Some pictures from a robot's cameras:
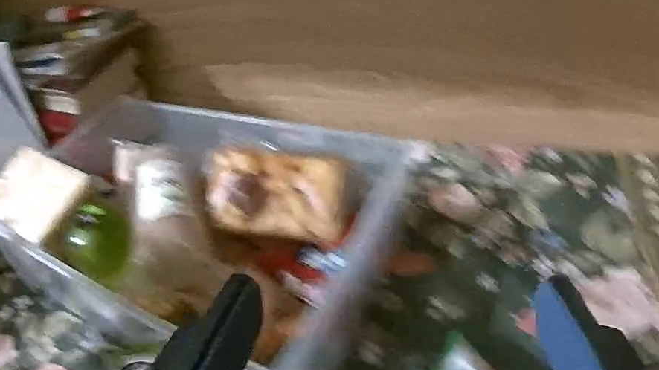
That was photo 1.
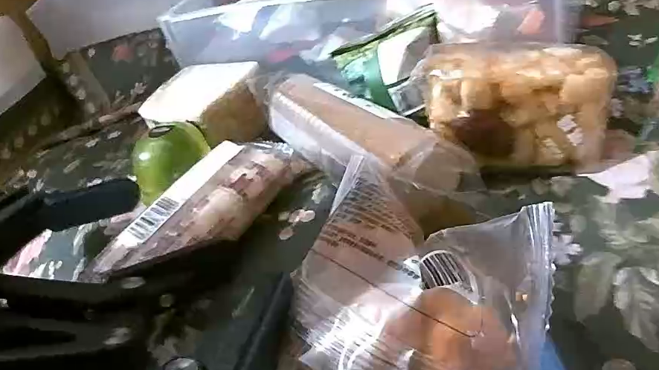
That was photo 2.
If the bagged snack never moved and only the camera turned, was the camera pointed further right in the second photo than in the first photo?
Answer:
no
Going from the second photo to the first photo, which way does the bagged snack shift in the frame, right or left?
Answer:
left
